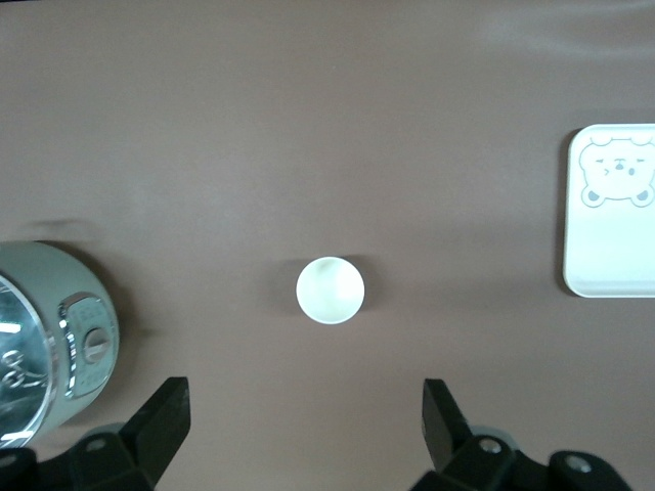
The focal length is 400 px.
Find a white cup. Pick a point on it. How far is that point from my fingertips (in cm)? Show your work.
Where the fingertips would meet: pixel (305, 399), depth ≈ 16.4 cm
White cup: pixel (331, 283), depth ≈ 48.5 cm
Forward = object depth - fingertip depth = 48.5 - 16.4 = 32.1 cm
Right of the fingertips ≈ 1.1 cm
Down from the fingertips ≈ -2.1 cm
Distance = sqrt(forward^2 + right^2 + down^2) = sqrt(32.1^2 + 1.1^2 + (-2.1)^2) = 32.2 cm
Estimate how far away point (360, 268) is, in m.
0.53
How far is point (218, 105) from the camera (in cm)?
52.1
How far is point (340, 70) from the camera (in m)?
0.51
